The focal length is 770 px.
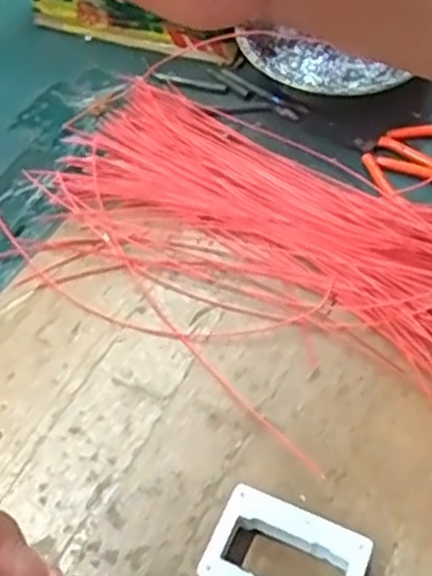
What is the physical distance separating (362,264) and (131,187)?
140 mm

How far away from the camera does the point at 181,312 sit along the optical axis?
1.336 ft

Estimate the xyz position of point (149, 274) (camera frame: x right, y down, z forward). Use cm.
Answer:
(-3.5, -0.8, 41.9)

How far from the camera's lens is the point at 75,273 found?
41.9 centimetres

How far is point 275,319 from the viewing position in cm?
40.3

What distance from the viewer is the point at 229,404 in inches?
14.77

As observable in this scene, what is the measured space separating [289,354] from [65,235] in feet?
0.467

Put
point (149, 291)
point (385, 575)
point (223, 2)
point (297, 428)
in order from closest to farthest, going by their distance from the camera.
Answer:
1. point (223, 2)
2. point (385, 575)
3. point (297, 428)
4. point (149, 291)

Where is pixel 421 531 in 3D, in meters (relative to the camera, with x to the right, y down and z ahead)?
(0.088, 0.103, 0.337)

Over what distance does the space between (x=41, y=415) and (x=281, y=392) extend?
11.1cm

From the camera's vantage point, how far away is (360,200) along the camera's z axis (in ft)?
1.436

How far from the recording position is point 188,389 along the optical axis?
380mm

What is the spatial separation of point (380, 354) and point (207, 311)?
0.091 meters

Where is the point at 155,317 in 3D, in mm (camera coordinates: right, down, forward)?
(-30, 14, 405)

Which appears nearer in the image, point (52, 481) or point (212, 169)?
point (52, 481)

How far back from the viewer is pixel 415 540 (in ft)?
1.097

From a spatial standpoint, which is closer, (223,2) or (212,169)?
(223,2)

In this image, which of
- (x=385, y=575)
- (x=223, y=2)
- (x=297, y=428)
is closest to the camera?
(x=223, y=2)

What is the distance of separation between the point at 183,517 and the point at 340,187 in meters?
0.203

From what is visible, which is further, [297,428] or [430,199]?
[430,199]

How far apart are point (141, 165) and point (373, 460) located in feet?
0.710

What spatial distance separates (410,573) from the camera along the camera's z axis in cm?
32.5

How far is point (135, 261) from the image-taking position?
42.3 cm
